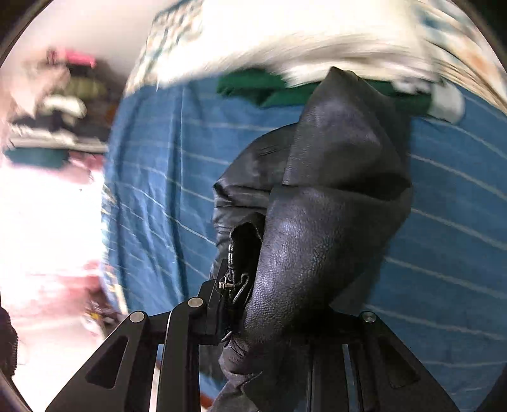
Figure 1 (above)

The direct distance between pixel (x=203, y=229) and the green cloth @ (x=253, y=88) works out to 237 mm.
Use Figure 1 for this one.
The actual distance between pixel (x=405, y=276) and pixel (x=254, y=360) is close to 218 mm.
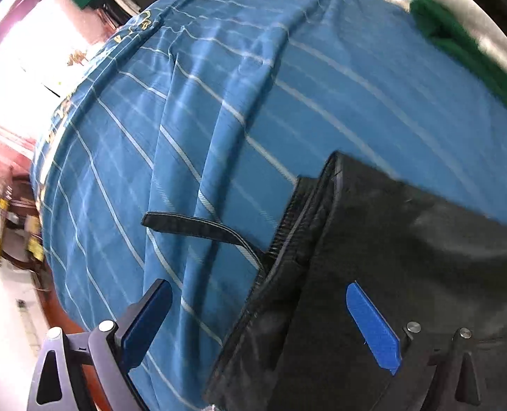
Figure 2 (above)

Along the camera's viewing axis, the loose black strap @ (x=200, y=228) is 164 mm out.
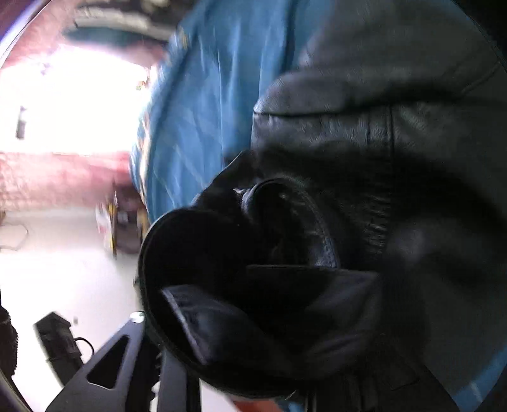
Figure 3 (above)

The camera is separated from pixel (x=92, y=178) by 1489 mm.
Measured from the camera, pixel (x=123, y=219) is 1560 mm away.
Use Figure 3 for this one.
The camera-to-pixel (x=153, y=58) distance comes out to 990 mm.
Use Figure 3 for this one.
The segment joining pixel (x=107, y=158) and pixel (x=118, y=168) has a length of 159 mm.
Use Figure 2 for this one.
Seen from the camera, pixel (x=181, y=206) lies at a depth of 180 mm.
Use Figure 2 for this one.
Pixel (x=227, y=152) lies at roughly 178 mm from the camera.
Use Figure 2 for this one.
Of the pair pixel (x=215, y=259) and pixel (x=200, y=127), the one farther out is pixel (x=200, y=127).
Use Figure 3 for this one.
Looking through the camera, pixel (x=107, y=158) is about 1492 mm away.
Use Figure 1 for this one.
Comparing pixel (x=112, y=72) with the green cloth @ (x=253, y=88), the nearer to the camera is the green cloth @ (x=253, y=88).
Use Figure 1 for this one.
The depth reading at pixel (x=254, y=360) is 79 mm.
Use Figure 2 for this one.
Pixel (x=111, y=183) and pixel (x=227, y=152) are 140 mm apart.
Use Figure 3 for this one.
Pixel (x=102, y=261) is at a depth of 1331 mm.
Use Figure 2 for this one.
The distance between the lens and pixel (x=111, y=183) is 204 mm.
